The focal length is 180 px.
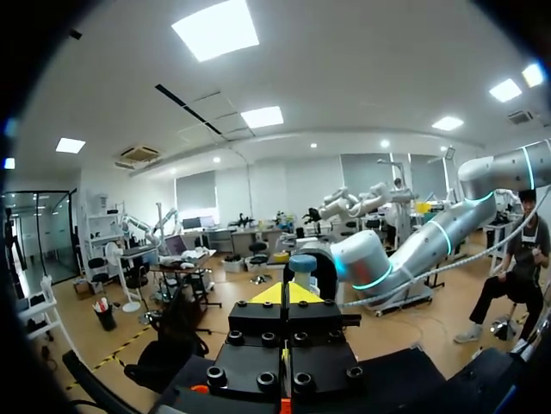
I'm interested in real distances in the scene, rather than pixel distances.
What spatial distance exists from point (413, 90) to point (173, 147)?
4300 mm

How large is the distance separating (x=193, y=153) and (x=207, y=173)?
166.7 cm

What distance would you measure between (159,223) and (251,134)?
2.313 metres

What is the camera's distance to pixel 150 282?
2.607 meters

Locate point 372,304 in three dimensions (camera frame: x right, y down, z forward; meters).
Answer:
(0.183, 0.182, 0.317)

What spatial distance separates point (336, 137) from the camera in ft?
11.351

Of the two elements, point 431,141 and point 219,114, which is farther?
point 431,141

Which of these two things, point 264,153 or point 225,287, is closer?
point 225,287

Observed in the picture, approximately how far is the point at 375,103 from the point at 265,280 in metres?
3.354

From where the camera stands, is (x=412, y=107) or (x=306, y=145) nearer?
(x=412, y=107)

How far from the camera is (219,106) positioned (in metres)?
2.048

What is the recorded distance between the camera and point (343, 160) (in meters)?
4.769

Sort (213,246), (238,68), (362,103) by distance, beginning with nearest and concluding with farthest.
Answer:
(238,68)
(362,103)
(213,246)

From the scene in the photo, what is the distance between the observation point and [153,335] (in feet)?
4.091

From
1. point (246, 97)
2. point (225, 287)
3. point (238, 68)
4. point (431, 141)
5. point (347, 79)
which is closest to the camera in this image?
point (238, 68)

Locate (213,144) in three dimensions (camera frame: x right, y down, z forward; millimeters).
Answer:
(-1440, -1470, 3362)

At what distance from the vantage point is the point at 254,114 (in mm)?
2381

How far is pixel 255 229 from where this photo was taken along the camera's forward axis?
13.040 ft

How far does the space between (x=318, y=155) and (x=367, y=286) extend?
190.63 inches

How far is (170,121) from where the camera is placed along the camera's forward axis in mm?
2049

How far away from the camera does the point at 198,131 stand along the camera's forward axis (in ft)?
8.714

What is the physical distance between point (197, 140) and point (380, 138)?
12.547 feet

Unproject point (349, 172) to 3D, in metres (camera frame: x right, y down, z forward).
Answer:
(1.836, -1.223, 4.765)
